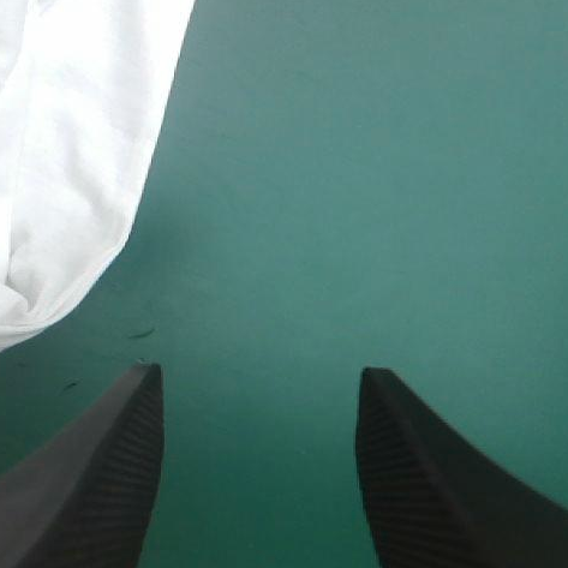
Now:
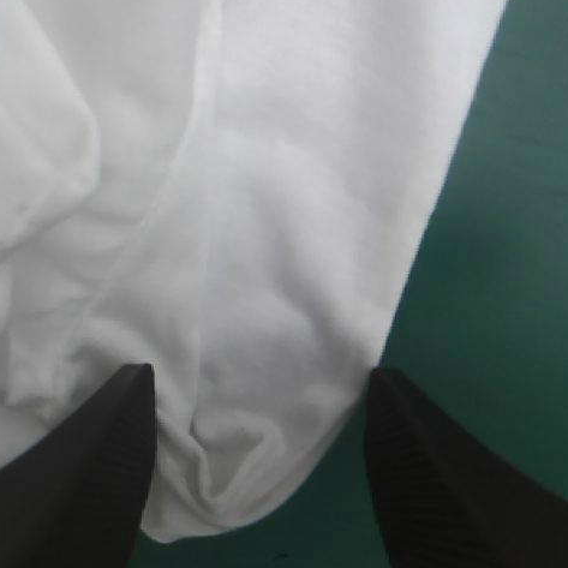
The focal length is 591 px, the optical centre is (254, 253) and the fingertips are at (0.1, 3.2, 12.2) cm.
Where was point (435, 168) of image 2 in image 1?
[159, 112]
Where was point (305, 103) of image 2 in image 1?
[89, 73]
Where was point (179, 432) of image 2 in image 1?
out of view
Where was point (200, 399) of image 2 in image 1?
[14, 251]
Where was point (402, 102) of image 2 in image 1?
[140, 75]
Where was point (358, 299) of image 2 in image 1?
[118, 187]
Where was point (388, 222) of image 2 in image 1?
[134, 142]
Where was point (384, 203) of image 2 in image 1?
[131, 131]
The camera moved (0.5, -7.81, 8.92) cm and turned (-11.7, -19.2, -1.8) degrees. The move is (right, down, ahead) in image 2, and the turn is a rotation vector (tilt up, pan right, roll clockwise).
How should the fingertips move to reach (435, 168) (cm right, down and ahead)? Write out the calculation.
Same point in image 1: (159, 112)
Lens distortion: small
With the camera's turn undone = (159, 112) rotated by (11.7, 19.2, 1.8) degrees = (367, -26)
Shift in y = -26 - 168 = -194 px
Pixels from centre = -26 - 253 = -279 px
Depth = (focal length × move down - pixels from centre × move ahead) / shift = (591 × (-7.81) - (-279) × 8.92) / (-194) = (-4615.71 - (-2488.68)) / (-194) = -2127.03 / (-194) = 11.0 cm
Right of the camera = (x - centre x) × depth / focal length = (435 - 254) × 11.0 / 591 = 3.4 cm
Down from the camera = (y - centre y) × depth / focal length = (168 - 253) × 11.0 / 591 = -1.6 cm
From the fingertips = (right, down, depth) - fingertips = (3.4, -1.6, 11.0) - (0.1, 3.2, 12.2) = (3.3, -4.8, -1.2) cm
Is that point where the fingertips would close? no
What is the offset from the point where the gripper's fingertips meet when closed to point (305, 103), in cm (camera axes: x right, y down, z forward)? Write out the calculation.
Same point in image 1: (89, 73)
Lens distortion: small
With the camera's turn undone = (89, 73) rotated by (11.7, 19.2, 1.8) degrees = (294, -64)
Shift in y = -64 - 103 = -167 px
Pixels from centre = -64 - 253 = -317 px
Depth = (focal length × move down - pixels from centre × move ahead) / shift = (591 × (-7.81) - (-317) × 8.92) / (-167) = (-4615.71 - (-2827.64)) / (-167) = -1788.07 / (-167) = 10.7 cm
Right of the camera = (x - centre x) × depth / focal length = (305 - 254) × 10.7 / 591 = 0.9 cm
Down from the camera = (y - centre y) × depth / focal length = (103 - 253) × 10.7 / 591 = -2.7 cm
From the fingertips = (right, down, depth) - fingertips = (0.9, -2.7, 10.7) - (0.1, 3.2, 12.2) = (0.8, -5.9, -1.5) cm
Is that point where the fingertips would close? no
